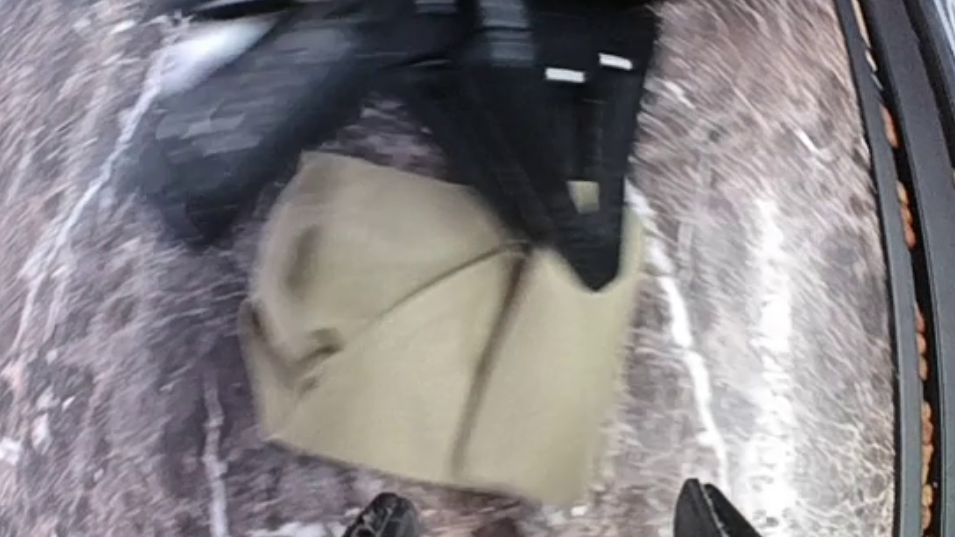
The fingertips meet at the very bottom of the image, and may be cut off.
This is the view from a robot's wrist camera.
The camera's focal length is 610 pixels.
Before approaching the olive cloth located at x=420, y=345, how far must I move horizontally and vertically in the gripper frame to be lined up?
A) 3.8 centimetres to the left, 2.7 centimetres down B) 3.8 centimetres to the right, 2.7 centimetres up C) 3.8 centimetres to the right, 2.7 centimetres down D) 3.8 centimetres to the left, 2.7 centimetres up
A)
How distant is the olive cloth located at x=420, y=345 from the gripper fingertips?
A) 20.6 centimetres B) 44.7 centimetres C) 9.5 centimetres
C)
